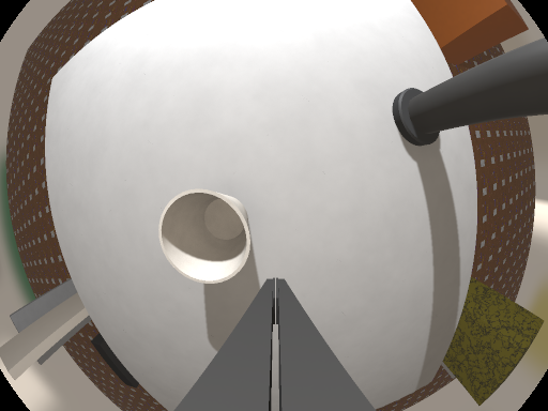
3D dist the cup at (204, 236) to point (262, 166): 11 cm.
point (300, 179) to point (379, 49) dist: 26 cm.
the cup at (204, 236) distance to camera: 23 cm.
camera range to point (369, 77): 23 cm.
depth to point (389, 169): 24 cm.
